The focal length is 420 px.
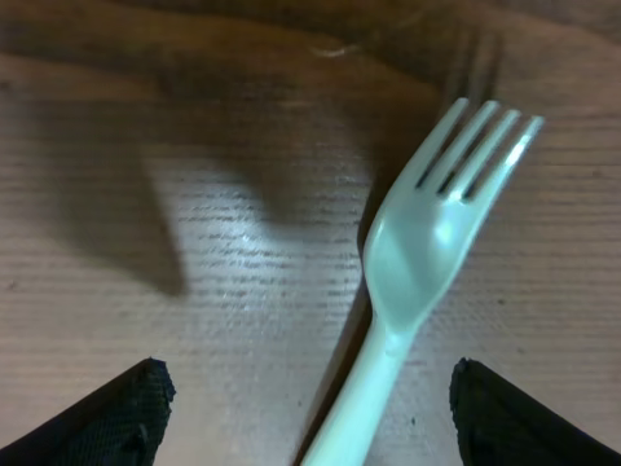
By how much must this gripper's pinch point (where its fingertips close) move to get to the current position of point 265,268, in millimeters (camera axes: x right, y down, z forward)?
(-10, -25, 14)

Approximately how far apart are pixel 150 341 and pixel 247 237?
1.74 inches

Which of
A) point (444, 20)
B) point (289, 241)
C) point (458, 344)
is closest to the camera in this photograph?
point (444, 20)

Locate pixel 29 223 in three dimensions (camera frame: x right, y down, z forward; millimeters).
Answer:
(-67, -2, 98)

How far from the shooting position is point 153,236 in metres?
0.10

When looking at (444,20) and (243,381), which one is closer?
(444,20)

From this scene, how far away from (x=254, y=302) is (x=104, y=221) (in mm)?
43

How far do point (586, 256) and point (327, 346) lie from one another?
0.08m

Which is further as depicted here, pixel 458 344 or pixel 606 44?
pixel 458 344

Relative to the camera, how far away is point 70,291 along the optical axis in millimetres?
108

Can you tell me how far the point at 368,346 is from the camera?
0.12 m

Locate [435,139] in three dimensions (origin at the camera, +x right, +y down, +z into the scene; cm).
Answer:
(2.8, -2.1, 9.4)

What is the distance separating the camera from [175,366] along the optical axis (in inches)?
4.86

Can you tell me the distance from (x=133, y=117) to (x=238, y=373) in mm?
79

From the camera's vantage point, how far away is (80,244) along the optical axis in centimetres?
10.2

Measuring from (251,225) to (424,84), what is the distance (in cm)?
5.0

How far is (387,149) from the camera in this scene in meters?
0.10

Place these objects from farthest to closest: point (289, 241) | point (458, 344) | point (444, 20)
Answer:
1. point (458, 344)
2. point (289, 241)
3. point (444, 20)

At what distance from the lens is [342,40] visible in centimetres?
8.4

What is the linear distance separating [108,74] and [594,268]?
0.13 meters

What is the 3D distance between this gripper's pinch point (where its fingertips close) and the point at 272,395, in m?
0.04

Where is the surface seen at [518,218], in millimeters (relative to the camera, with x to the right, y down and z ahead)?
(53, -4, 107)

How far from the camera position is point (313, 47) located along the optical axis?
3.32 inches

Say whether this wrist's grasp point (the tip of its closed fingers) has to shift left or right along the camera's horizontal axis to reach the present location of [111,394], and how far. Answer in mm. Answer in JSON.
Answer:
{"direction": "left", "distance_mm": 33}

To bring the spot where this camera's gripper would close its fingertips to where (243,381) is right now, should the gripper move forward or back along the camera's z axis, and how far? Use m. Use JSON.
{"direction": "forward", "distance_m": 0.033}

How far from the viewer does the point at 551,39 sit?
8.7 centimetres

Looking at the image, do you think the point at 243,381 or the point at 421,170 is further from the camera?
the point at 243,381
